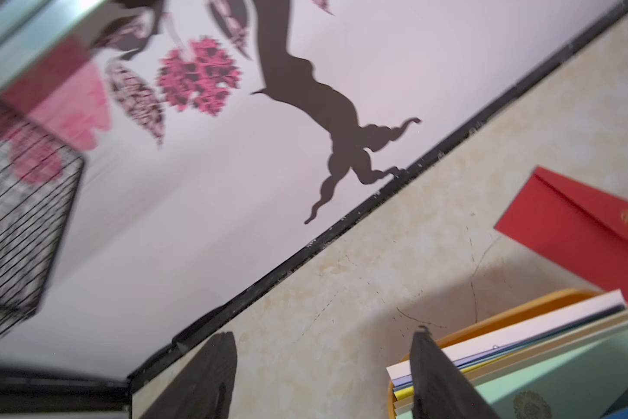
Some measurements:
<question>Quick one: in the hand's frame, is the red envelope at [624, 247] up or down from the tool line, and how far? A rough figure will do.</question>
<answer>Down: 0.12 m</answer>
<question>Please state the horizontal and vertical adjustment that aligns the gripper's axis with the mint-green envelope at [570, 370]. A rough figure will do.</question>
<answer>Right: 0.21 m and down: 0.15 m</answer>
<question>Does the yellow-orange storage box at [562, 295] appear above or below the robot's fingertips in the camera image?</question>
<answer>Above</answer>
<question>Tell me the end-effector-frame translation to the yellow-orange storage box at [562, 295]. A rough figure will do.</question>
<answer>Right: 0.24 m, down: 0.13 m and forward: 0.14 m</answer>
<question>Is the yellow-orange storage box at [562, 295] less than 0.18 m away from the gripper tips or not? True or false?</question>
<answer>False</answer>
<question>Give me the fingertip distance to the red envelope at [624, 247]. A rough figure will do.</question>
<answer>0.42 m</answer>
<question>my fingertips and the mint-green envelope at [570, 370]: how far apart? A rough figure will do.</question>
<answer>0.27 m</answer>
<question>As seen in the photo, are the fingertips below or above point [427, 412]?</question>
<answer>Above</answer>
